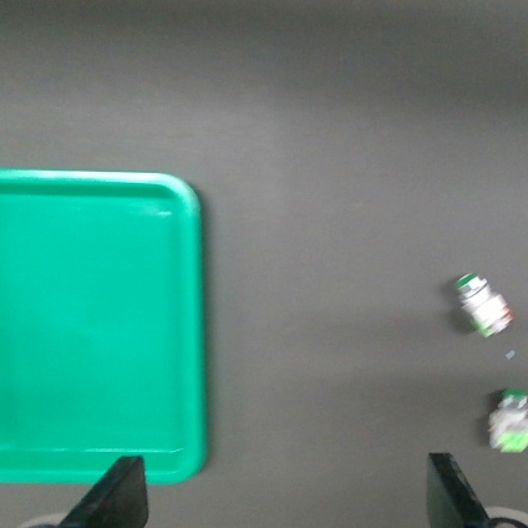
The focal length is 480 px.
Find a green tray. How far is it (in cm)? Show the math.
Position in the image: (67, 273)
Opposite edges: (60, 170), (68, 480)
Apparent size = √((68 - 60)² + (480 - 170)²) = 310 px
Real size ≈ 33.3 cm
Distance = focal length × real size / apparent size = 480 × 33.3 / 310 = 51.6 cm
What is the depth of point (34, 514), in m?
0.564
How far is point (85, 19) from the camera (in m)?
0.469
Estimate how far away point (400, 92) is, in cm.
49.0
